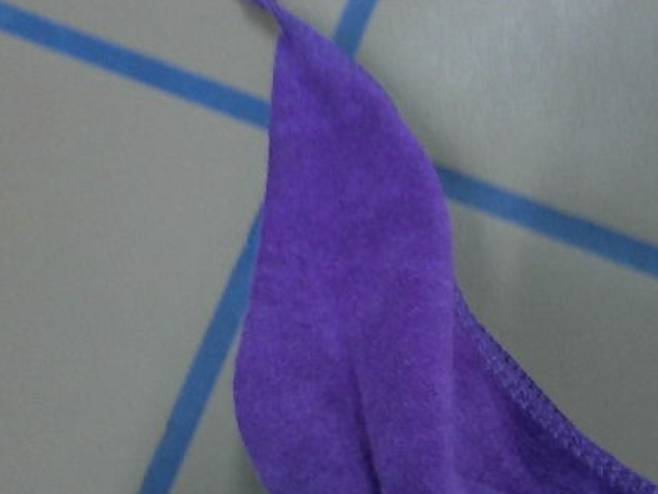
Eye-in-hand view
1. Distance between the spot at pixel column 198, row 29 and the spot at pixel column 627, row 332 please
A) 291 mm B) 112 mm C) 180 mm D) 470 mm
C) 180 mm
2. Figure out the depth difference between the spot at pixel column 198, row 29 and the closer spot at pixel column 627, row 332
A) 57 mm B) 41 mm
B) 41 mm
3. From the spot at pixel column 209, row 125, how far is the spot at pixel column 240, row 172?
21 mm
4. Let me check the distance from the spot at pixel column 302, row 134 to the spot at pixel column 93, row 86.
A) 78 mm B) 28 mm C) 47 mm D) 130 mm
A) 78 mm
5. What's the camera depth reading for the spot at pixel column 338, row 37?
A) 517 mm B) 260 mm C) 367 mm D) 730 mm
B) 260 mm
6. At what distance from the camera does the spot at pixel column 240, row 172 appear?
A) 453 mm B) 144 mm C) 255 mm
C) 255 mm
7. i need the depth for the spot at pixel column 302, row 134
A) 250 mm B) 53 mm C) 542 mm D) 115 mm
A) 250 mm
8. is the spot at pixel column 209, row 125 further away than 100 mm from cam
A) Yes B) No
A) Yes
